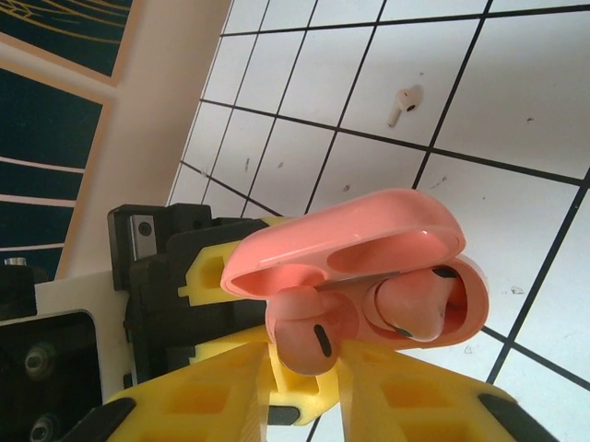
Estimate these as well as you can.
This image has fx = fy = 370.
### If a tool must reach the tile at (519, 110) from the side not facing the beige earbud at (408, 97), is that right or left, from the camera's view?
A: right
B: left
A

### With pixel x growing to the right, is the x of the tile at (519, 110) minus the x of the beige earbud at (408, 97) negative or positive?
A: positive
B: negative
A

